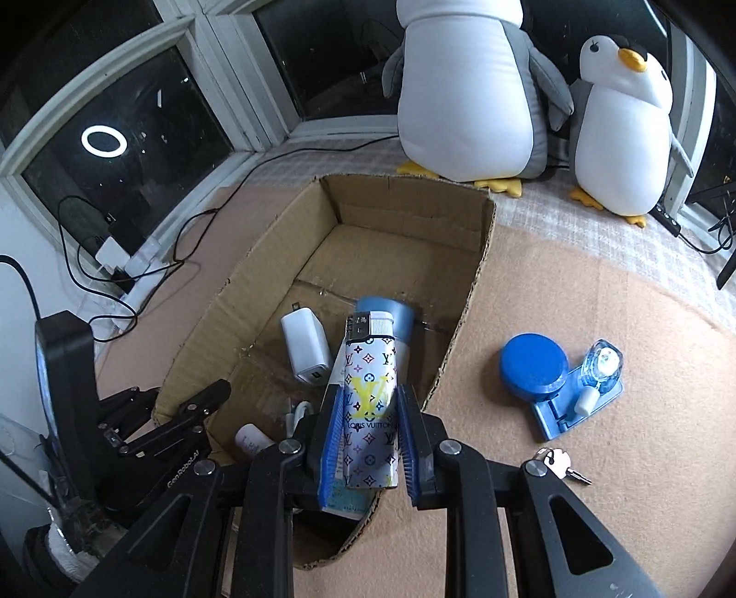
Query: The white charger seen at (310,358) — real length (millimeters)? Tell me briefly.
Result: around 56 millimeters
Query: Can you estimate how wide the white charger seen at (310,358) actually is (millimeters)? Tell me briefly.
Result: Something like 27 millimeters.
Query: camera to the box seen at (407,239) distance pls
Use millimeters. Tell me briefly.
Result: Roughly 250 millimeters.
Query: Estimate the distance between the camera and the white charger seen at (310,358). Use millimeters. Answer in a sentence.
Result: It's about 177 millimeters away.
